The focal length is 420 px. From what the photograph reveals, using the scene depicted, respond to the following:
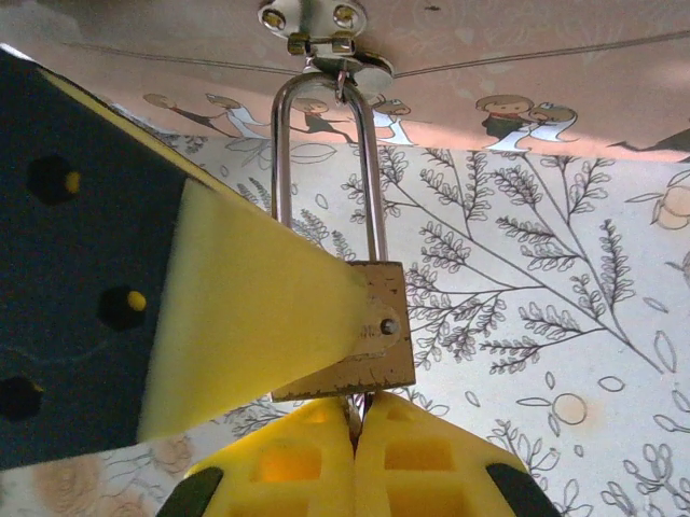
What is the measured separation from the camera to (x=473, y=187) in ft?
0.469

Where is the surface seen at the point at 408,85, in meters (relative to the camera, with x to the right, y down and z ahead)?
(0.016, -0.045, 0.109)

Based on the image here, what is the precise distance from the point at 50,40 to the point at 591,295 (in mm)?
177

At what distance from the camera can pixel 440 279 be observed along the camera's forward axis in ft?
0.467

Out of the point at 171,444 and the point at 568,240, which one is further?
the point at 171,444

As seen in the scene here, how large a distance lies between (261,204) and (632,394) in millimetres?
141

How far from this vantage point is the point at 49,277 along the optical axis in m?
0.051

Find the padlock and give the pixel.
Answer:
(361, 327)

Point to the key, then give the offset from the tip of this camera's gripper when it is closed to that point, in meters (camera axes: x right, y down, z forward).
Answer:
[355, 407], offset (0.000, -0.006, -0.009)

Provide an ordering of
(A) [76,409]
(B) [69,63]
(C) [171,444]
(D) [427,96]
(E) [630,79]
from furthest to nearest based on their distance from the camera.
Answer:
(C) [171,444] > (B) [69,63] > (D) [427,96] > (E) [630,79] > (A) [76,409]

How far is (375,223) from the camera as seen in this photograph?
93 mm

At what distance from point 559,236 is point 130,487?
188 millimetres

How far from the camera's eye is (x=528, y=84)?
3.89 inches

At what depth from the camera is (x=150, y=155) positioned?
5.1 cm

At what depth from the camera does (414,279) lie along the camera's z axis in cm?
14.5

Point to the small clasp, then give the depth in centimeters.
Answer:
(323,43), 9.1 centimeters

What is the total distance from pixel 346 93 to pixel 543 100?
0.163ft

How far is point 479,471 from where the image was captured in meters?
0.061

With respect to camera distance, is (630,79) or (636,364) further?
(636,364)

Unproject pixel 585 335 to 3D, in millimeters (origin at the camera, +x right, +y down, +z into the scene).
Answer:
(72, 23, 126)
